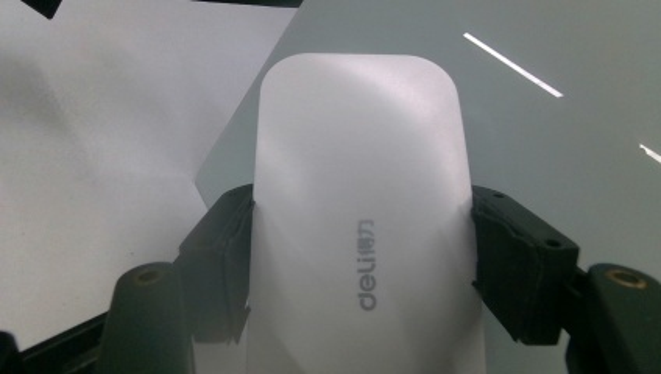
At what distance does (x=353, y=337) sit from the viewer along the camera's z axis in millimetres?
78

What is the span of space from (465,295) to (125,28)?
0.399 m

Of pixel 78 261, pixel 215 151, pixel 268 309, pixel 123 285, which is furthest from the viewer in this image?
pixel 215 151

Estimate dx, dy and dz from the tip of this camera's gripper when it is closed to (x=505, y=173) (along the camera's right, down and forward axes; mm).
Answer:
(58, -11, 15)

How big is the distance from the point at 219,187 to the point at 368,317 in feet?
0.544

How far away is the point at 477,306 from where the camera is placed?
83 mm

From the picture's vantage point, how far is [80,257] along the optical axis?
0.180m

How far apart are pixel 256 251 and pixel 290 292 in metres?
0.014

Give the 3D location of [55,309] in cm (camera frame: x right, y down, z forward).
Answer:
(-13.1, 5.9, 16.1)

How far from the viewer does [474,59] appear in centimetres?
13.4

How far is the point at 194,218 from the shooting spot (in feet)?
0.720

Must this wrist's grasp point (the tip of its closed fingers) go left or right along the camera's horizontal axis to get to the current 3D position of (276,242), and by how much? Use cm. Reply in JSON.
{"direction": "left", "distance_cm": 2.2}

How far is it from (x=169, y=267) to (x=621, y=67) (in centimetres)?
14.4

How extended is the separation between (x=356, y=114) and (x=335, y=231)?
33mm

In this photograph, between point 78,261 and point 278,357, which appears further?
point 78,261

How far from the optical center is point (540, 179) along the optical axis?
122 mm

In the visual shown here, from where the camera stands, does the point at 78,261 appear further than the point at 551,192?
Yes

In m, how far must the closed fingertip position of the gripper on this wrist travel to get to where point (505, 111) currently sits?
0.069

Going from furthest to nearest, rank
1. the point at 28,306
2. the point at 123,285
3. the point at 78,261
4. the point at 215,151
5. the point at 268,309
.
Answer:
the point at 215,151
the point at 78,261
the point at 28,306
the point at 268,309
the point at 123,285

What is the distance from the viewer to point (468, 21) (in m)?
0.135

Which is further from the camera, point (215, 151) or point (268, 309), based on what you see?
point (215, 151)

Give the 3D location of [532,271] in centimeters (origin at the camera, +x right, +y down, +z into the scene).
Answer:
(4.1, 1.7, 6.7)

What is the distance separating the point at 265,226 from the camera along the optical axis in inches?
3.47

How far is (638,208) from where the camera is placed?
0.108 m

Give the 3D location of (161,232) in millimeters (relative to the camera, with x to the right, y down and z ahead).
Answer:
(-102, 28, 205)

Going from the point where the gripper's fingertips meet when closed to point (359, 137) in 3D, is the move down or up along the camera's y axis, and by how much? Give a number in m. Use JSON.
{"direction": "up", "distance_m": 0.020}

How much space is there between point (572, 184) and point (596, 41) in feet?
0.159
